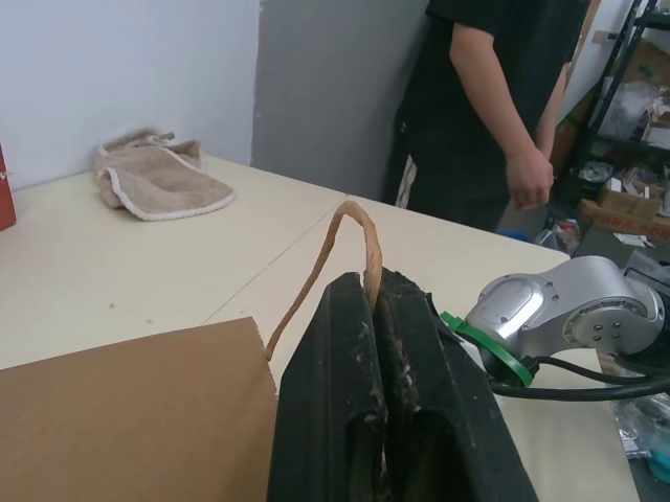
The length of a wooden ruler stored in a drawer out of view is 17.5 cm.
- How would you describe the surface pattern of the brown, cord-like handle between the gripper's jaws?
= The handle has a twisted, rope-like texture.
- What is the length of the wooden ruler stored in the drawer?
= The wooden ruler is 17.5 cm long.
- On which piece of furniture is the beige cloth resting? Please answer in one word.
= Table
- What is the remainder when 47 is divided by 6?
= The remainder is 5.
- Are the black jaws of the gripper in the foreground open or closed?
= The black jaws are closed together around the brown cord.
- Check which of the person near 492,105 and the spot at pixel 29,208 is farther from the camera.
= person near 492,105
